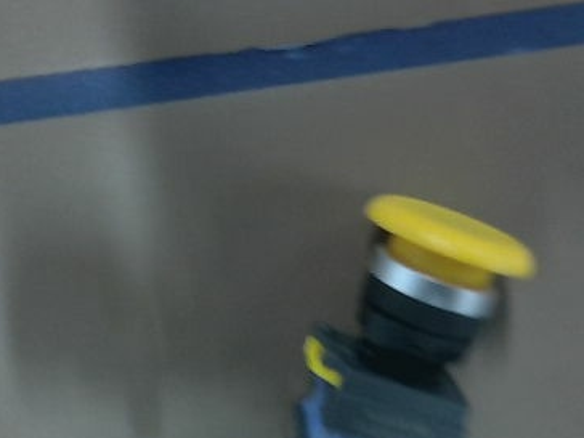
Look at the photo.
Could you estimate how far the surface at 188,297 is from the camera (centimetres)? 18.9 cm.
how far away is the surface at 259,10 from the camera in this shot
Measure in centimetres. 18.1 cm.
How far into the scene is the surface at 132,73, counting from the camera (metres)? 0.180 m.
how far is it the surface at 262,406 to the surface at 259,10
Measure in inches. 3.9 in.
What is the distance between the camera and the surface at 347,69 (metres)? 0.185 m.
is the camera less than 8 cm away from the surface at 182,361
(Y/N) N.
